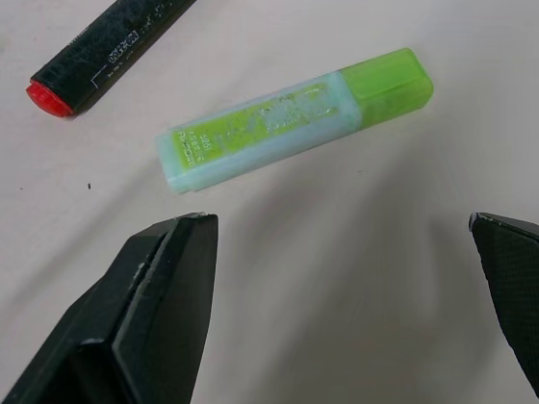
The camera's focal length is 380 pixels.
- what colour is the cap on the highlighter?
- The cap is bright green.
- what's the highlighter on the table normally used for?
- It's used to mark over text so it stands out.
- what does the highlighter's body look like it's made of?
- It looks like it's made of plastic.
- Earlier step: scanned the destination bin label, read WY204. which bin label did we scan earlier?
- WY204
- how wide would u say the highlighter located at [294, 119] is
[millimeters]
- 24 millimeters
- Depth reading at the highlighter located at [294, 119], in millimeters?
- 137 millimeters
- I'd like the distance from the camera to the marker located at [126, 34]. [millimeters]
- 146 millimeters
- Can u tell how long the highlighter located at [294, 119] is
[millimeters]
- 102 millimeters
